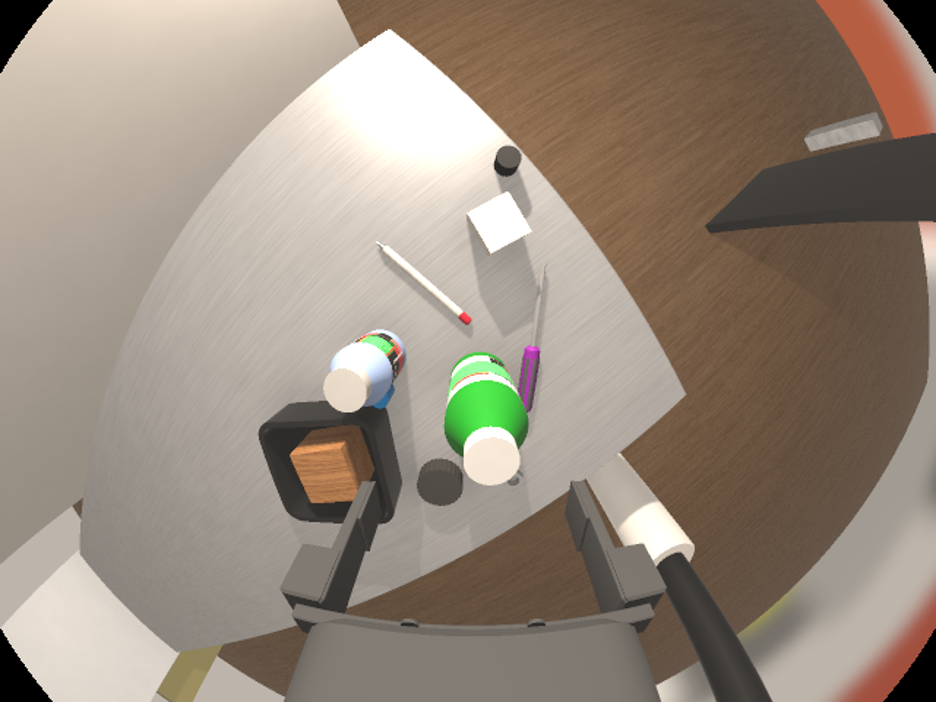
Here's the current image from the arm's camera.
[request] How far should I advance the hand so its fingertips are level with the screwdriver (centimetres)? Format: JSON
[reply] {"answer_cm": 16.2}
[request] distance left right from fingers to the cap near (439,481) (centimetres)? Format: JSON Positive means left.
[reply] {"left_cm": 3.2}
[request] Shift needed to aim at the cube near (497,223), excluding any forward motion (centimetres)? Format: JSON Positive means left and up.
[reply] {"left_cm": -1.9, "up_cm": 13.4}
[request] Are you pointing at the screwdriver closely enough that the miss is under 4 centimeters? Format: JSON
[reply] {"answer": false}
